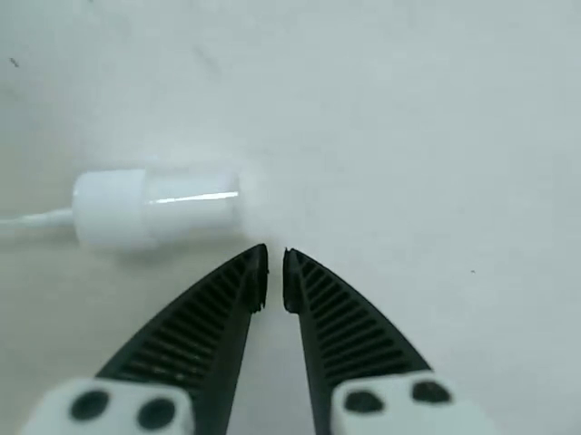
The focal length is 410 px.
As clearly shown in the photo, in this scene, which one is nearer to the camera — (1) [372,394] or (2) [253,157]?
(1) [372,394]

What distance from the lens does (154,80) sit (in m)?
0.130

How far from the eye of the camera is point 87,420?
70 millimetres

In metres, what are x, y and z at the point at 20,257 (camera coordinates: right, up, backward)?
(-0.095, -0.014, -0.141)

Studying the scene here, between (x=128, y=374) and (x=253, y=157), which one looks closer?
(x=128, y=374)

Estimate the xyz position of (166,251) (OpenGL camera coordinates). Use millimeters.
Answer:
(-46, -12, -143)

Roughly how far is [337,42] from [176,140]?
0.061 m

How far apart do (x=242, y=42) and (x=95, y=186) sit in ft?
0.213

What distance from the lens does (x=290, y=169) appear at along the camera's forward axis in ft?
0.458

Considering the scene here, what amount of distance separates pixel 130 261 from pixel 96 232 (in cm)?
1.8

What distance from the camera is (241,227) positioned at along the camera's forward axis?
14.3cm

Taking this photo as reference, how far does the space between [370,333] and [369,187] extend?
0.060 m

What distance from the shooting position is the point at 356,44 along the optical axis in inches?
5.18

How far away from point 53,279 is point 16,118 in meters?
0.055

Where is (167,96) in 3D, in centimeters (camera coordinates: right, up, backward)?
(-4.2, 3.9, -13.1)

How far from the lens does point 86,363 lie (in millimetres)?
152

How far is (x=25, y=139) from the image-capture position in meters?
0.131

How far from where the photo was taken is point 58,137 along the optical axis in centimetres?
13.2

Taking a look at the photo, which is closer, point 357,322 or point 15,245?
point 357,322

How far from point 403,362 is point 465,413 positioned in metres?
0.018

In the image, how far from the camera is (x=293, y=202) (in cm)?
14.3
